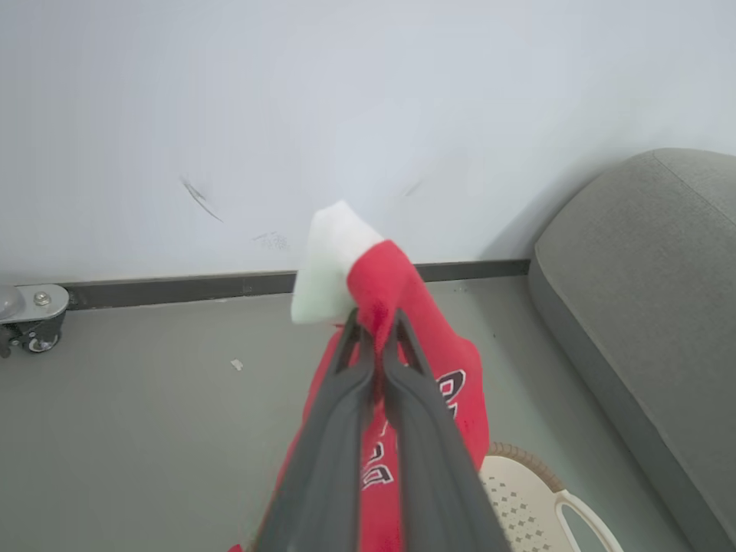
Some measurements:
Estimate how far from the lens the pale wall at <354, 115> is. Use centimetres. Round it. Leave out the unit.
38

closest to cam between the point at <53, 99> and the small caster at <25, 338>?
point at <53, 99>

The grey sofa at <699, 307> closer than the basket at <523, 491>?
No.

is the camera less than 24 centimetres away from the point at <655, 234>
No.

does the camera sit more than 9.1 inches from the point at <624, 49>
Yes.

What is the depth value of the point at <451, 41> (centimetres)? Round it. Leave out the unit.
34

